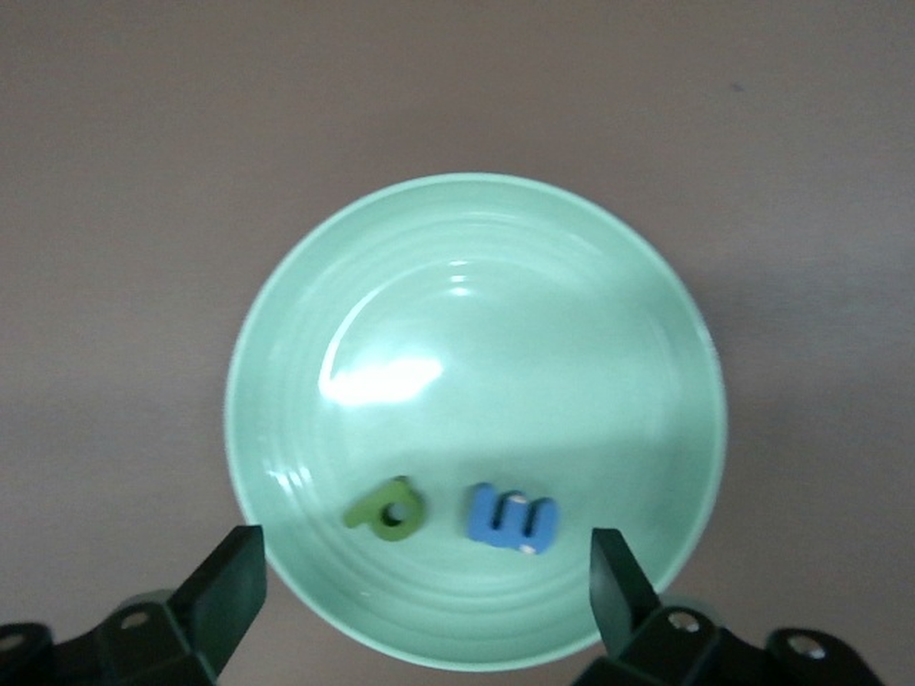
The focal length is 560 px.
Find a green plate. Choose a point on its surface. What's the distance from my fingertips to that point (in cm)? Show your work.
Where the fingertips would meet: at (427, 558), depth: about 16.4 cm
Green plate: at (472, 286), depth: about 24.3 cm
Forward = object depth - fingertip depth = 24.3 - 16.4 = 7.9 cm
Right of the fingertips: about 1.5 cm
Down from the fingertips: about -9.0 cm
Total distance = sqrt(forward^2 + right^2 + down^2) = sqrt(7.9^2 + 1.5^2 + (-9.0)^2) = 12.1 cm
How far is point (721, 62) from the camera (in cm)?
24.1
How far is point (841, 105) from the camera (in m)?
0.24
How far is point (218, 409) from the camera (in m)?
0.26
